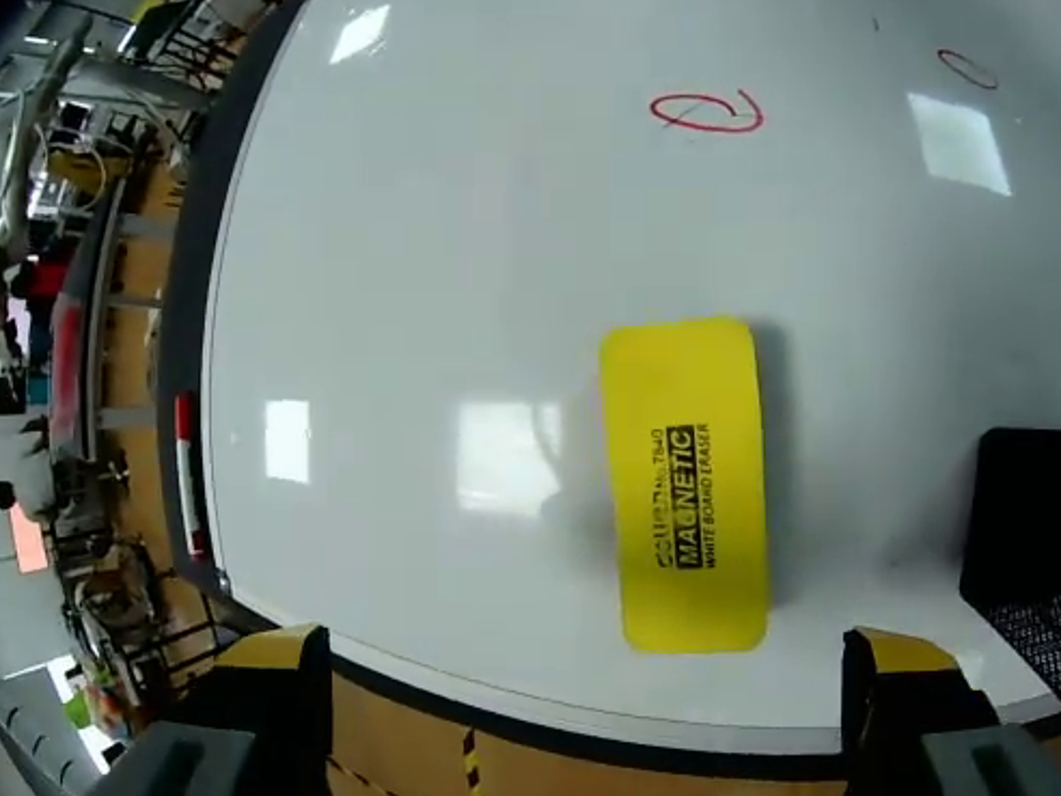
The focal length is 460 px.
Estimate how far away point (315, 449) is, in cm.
21.6
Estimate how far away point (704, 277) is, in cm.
15.5
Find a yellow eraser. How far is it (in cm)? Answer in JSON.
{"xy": [678, 385], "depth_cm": 13.5}
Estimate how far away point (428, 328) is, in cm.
18.9
